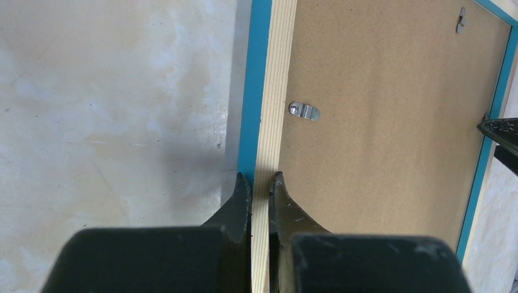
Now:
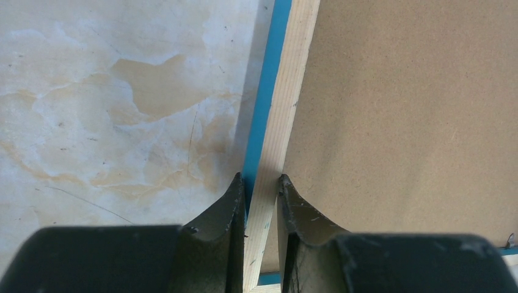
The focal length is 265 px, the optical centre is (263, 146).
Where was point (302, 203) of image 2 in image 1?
on the gripper
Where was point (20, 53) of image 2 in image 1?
out of view
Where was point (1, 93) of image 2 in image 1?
out of view
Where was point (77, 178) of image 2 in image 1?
out of view
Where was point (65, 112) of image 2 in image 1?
out of view
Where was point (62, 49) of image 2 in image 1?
out of view
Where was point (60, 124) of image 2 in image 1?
out of view
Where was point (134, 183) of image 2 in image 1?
out of view
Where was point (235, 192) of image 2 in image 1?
on the gripper
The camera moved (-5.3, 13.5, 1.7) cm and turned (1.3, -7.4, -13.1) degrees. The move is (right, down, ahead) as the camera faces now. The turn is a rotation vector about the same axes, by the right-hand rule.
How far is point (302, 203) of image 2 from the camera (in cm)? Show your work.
In image 1: it moves with the camera, so can't triangulate
Estimated depth ≈ 10.0 cm
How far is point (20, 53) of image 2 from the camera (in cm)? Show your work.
In image 1: out of view, so can't triangulate
Estimated depth ≈ 10.3 cm
